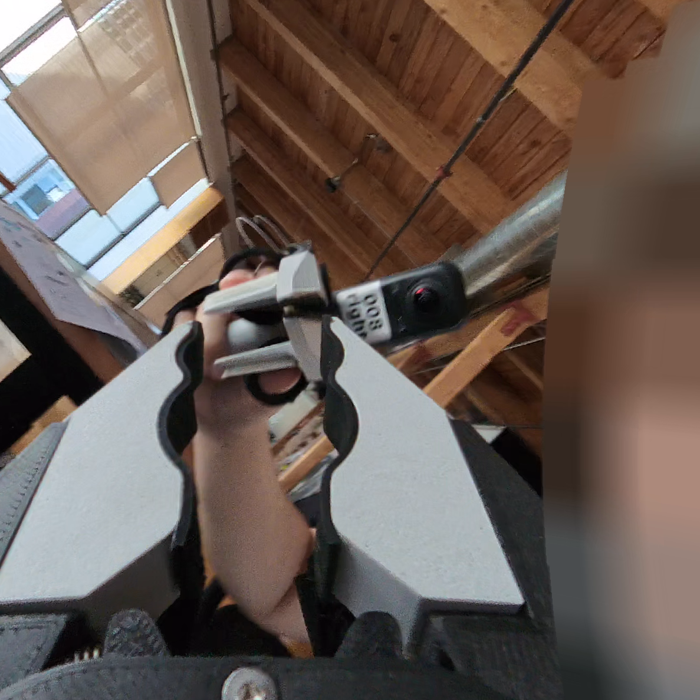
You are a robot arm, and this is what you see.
Prompt: Camera-wise, point column 472, row 98 or point column 9, row 350, which is closer?
(A) point column 472, row 98
(B) point column 9, row 350
Response: B

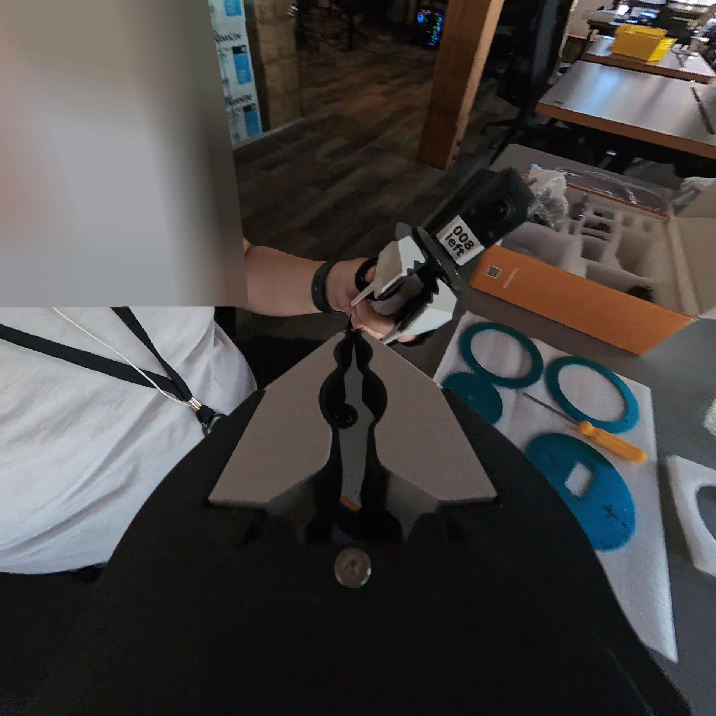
Prompt: Camera-wise, point column 665, row 66 or point column 50, row 631, which is closer?
(A) point column 50, row 631
(B) point column 665, row 66
Response: A

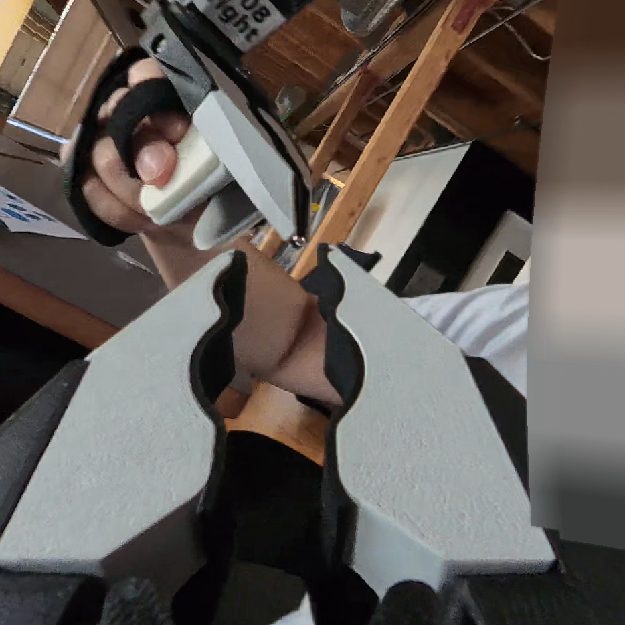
Prompt: Camera-wise, point column 192, row 430 or point column 182, row 278, which is closer?
(A) point column 192, row 430
(B) point column 182, row 278
Response: A

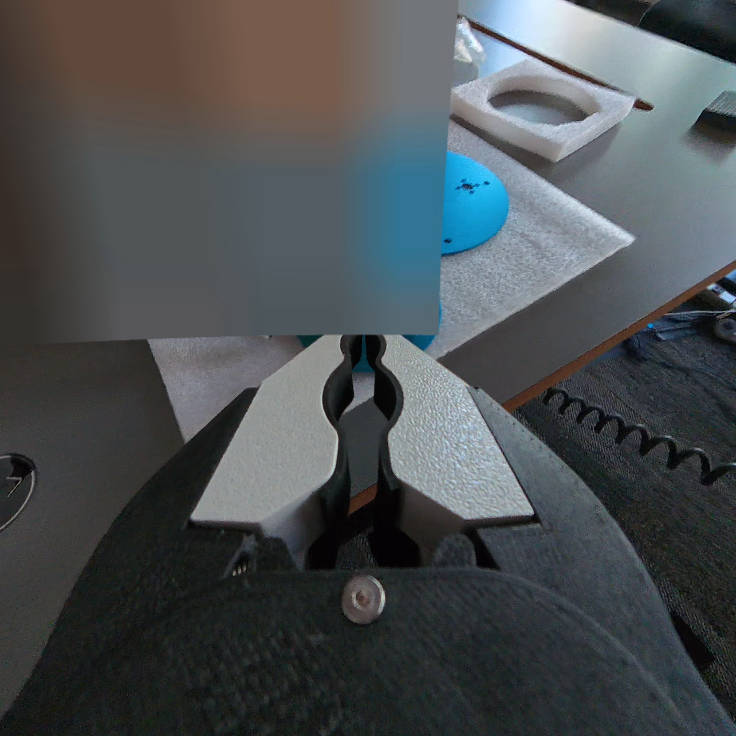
Prompt: Camera-wise, point column 501, row 343 or point column 539, row 546, which is closer?
(A) point column 501, row 343
(B) point column 539, row 546
Response: B

